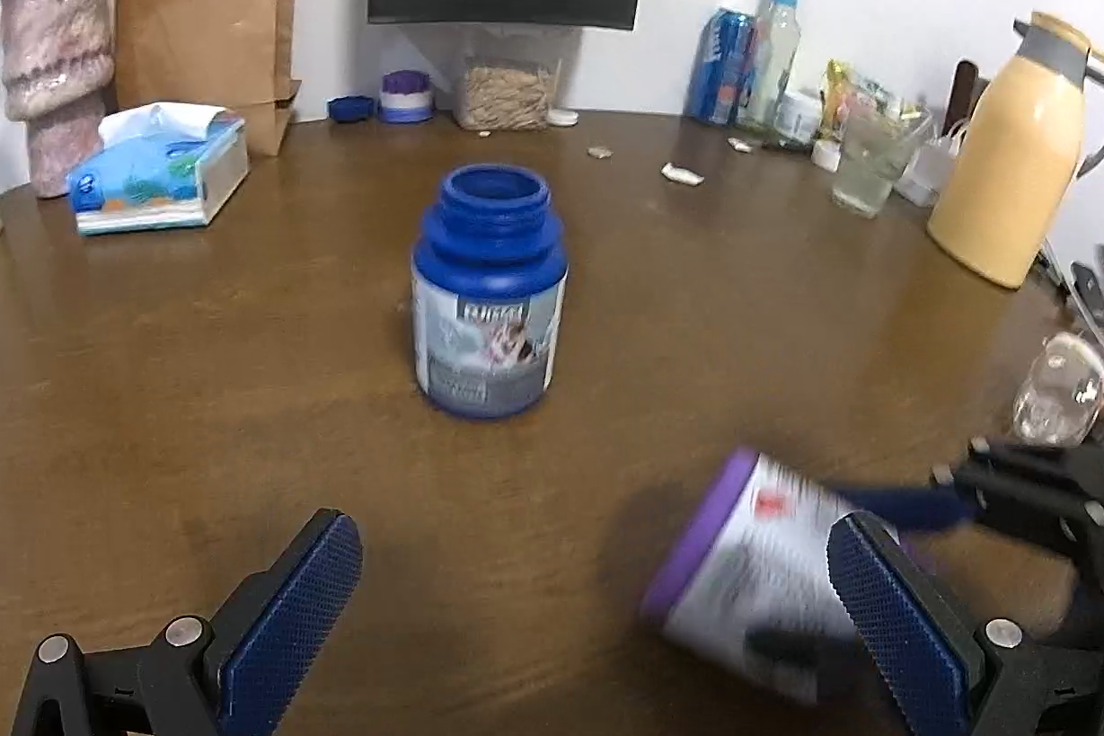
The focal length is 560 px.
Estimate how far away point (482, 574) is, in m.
0.186
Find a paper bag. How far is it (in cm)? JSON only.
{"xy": [211, 7], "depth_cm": 34.0}
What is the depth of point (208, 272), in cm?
28.9
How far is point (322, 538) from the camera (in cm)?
9.0
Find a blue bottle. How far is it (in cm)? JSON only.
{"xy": [490, 313], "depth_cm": 20.4}
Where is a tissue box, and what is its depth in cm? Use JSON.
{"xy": [157, 178], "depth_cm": 28.7}
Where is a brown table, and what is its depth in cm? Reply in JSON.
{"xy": [148, 412], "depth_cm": 20.2}
